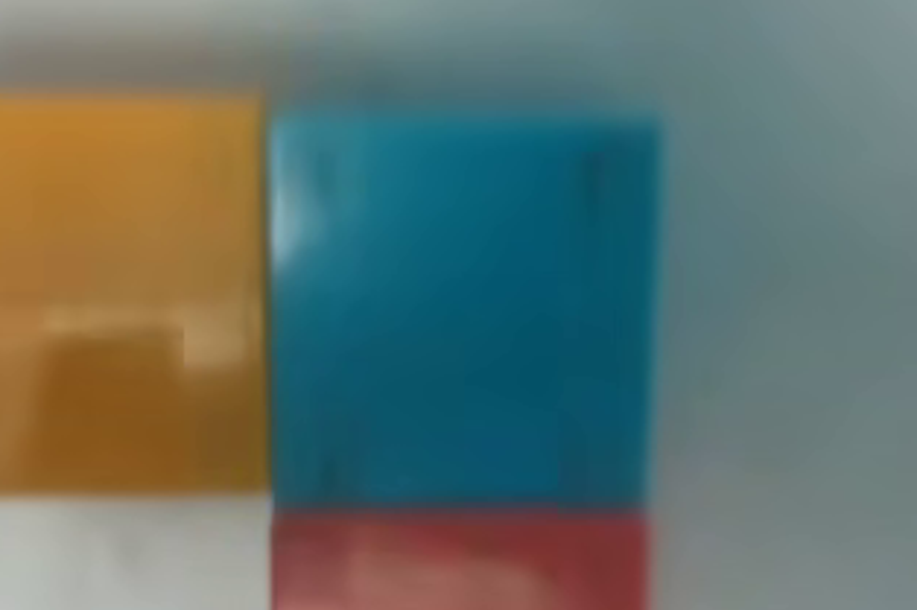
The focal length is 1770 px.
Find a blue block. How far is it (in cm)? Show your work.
Position in the image: (462, 255)
Edge pixels: (460, 502), (464, 111)
Apparent size = sqrt((464 - 460)^2 + (502 - 111)^2) = 391 px
Real size: about 4.1 cm
Distance from the camera = focal length * real size / apparent size = 1770 * 4.1 / 391 = 18.6 cm
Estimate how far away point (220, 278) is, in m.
0.188
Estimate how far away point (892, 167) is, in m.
0.223
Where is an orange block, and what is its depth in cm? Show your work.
Position in the image: (62, 249)
Edge pixels: (56, 101), (60, 492)
Apparent size = sqrt((60 - 56)^2 + (492 - 101)^2) = 391 px
Real size: about 4.1 cm
Distance from the camera = focal length * real size / apparent size = 1770 * 4.1 / 391 = 18.6 cm
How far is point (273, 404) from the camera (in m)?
0.187
